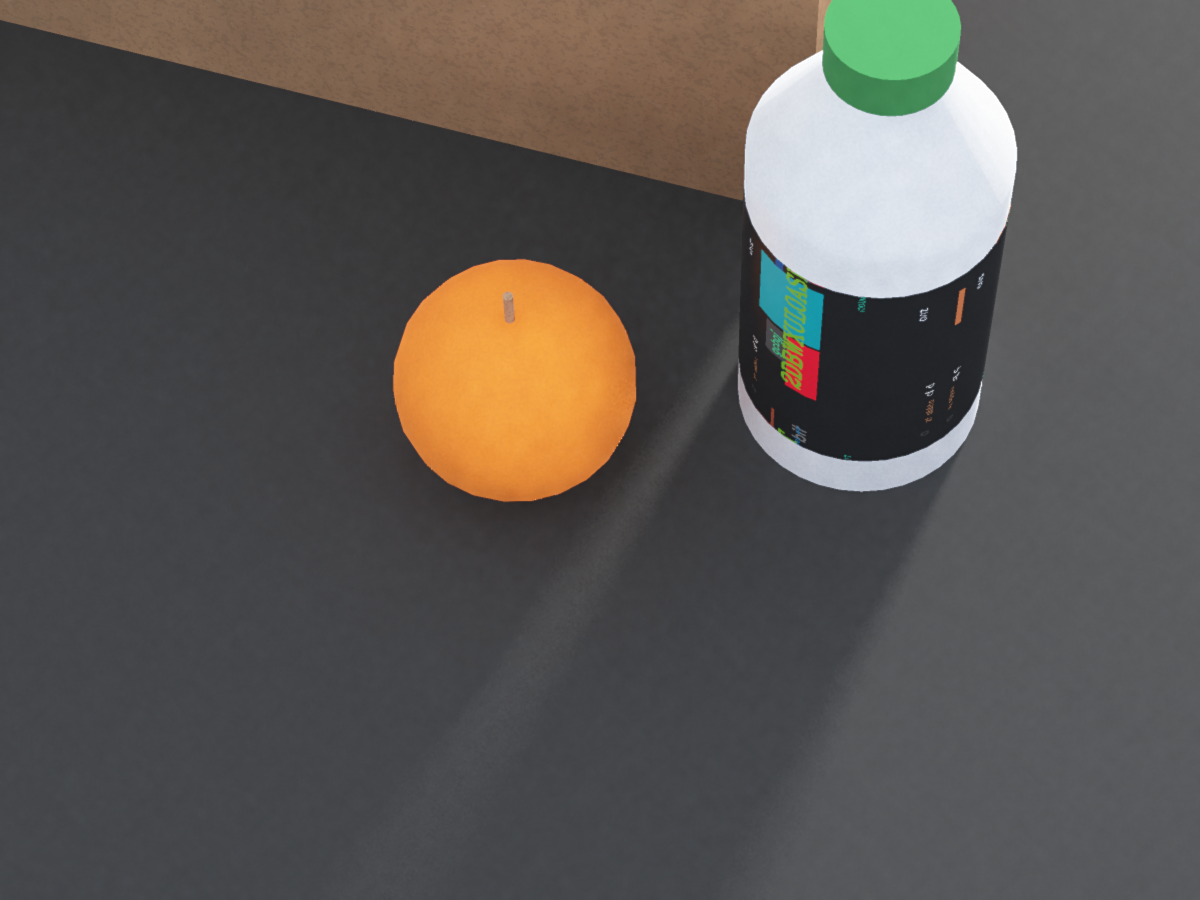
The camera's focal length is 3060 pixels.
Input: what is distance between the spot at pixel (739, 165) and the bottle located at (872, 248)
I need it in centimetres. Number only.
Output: 13.1
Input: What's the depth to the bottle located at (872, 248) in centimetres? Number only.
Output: 69.3
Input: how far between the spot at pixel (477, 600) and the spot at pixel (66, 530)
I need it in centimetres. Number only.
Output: 10.8
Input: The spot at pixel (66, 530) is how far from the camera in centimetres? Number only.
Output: 78.3
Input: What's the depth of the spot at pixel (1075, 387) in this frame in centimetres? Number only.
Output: 79.8
